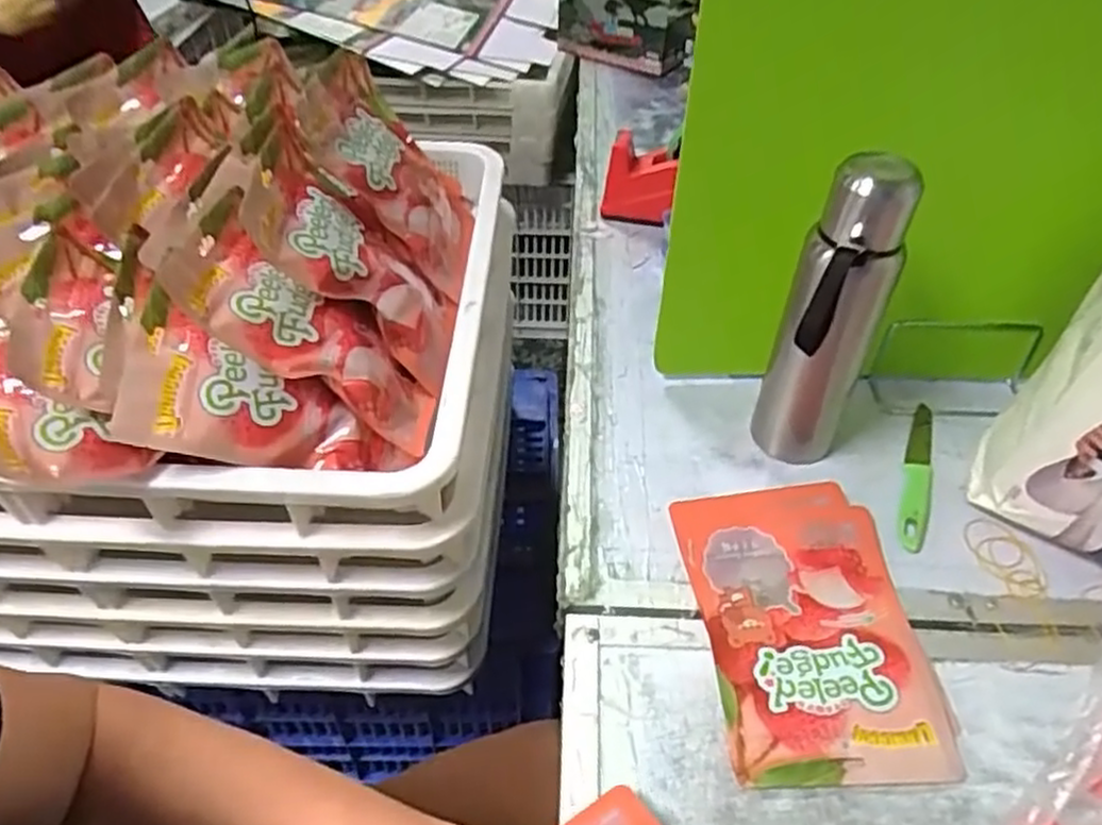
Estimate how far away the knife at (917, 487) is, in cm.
71.9
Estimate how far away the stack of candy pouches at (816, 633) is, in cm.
60.4
